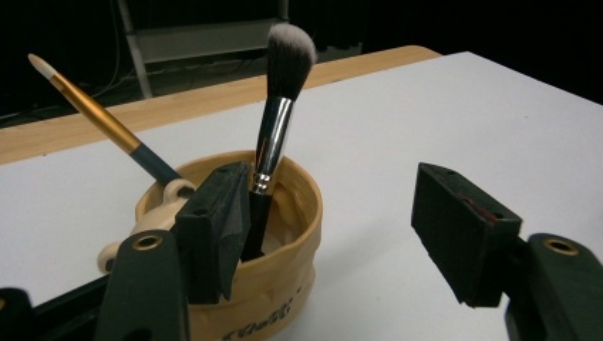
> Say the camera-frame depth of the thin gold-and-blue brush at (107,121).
116 millimetres.
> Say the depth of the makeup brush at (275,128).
143 millimetres.
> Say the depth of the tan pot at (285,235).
172 millimetres.
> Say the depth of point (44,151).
283 millimetres.
